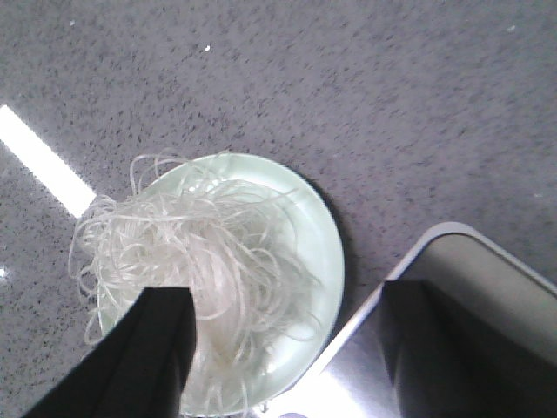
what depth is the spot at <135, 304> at 3.9 inches
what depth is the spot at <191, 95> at 15.1 inches
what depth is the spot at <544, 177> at 11.6 inches
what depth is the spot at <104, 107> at 15.8 inches
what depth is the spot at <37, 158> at 15.8 inches
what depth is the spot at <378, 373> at 9.8 inches
